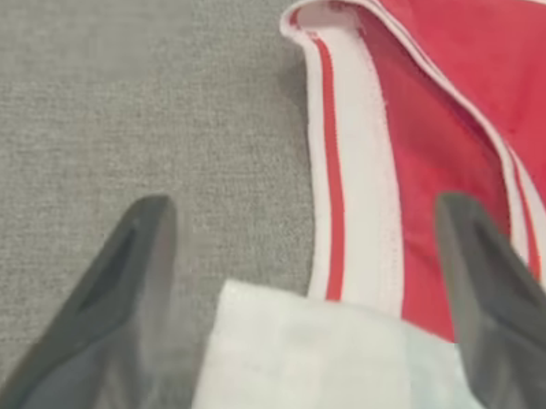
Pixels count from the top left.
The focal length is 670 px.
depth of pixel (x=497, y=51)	21.9 centimetres
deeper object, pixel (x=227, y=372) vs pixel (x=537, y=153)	pixel (x=537, y=153)
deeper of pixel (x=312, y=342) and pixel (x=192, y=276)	pixel (x=192, y=276)
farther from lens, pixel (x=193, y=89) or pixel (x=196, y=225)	pixel (x=193, y=89)
